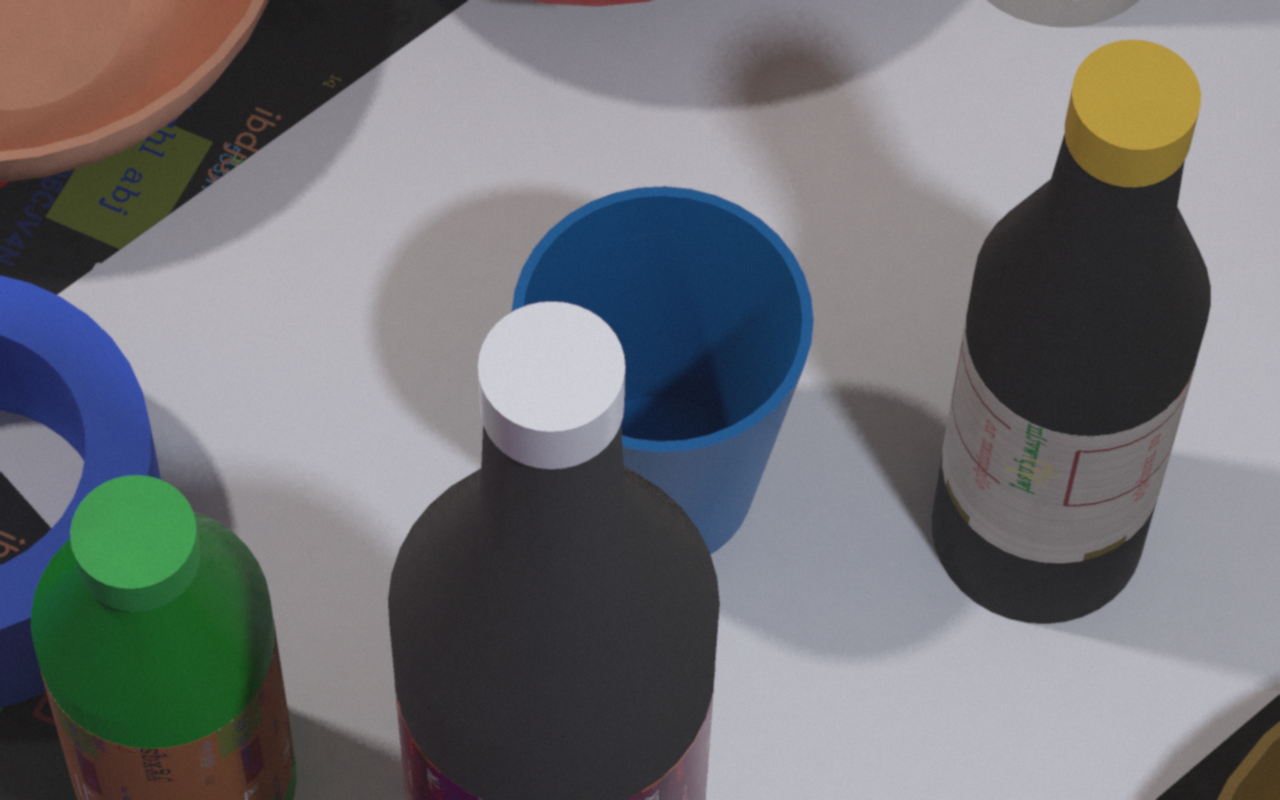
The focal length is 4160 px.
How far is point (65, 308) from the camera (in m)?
1.141
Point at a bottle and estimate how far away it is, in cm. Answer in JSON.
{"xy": [162, 654], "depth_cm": 100.9}
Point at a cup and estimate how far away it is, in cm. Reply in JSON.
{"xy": [687, 336], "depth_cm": 115.5}
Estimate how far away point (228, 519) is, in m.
1.166
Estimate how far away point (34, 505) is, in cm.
116.7
